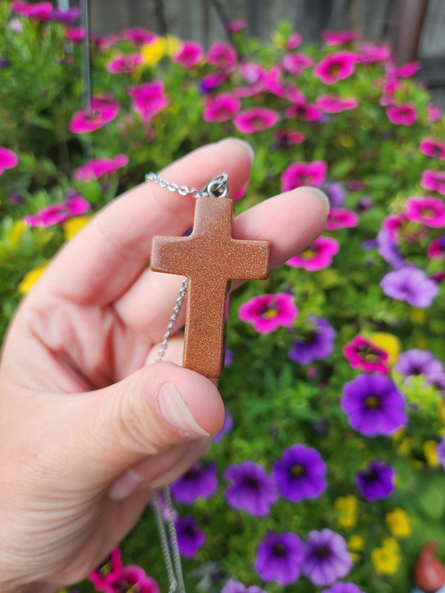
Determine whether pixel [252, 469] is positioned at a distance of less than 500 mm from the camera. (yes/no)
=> yes
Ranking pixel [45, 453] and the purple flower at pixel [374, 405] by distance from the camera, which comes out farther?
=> purple flower at pixel [374, 405]
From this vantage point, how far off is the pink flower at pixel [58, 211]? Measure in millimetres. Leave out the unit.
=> 245
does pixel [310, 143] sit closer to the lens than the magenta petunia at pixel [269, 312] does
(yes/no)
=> no
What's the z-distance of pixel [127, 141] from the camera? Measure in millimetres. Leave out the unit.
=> 282
